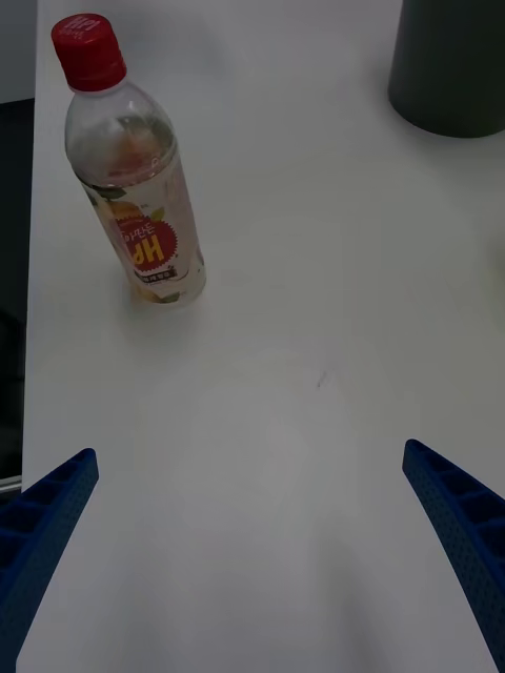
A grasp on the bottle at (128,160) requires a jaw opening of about 0.063 metres.
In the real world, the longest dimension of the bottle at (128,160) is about 0.201 metres.
